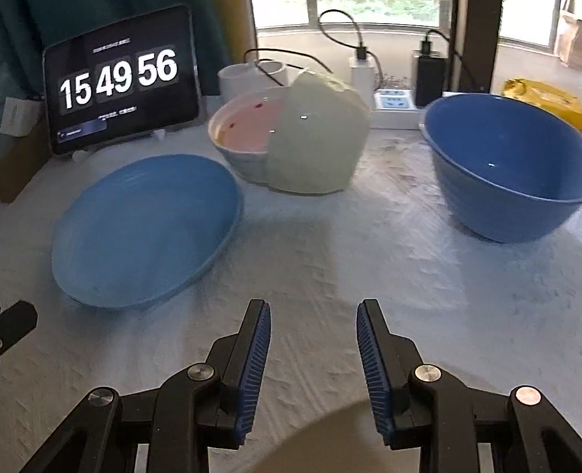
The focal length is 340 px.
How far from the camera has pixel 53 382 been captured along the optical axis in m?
0.201

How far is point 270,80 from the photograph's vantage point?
38.6 cm

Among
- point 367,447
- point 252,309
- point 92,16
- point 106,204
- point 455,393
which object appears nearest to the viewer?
point 455,393

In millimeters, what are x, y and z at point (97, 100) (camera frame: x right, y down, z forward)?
(-277, -186, 395)

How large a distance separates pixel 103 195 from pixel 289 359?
258mm

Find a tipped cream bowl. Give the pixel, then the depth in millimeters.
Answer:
(317,140), 251 millimeters

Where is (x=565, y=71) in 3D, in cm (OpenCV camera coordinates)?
(157.7, -93.6, 130.0)

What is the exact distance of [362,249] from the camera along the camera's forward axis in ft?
0.873

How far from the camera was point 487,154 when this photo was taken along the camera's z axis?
28.6 cm

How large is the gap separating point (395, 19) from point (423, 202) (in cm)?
180.2

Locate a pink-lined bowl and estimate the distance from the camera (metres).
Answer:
(245, 134), 0.341 metres

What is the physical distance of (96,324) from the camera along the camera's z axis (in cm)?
23.8

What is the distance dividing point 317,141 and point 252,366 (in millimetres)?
198

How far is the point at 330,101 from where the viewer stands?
24.5 centimetres

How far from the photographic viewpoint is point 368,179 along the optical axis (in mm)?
325

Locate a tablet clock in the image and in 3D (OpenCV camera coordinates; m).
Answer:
(121, 79), at (-0.239, -0.212, 0.392)

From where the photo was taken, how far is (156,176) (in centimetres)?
34.0

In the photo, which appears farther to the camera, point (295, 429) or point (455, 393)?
point (295, 429)

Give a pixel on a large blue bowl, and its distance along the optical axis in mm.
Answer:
[510,167], 280 mm

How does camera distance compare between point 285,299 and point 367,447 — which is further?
point 285,299

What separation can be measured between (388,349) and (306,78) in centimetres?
22.4
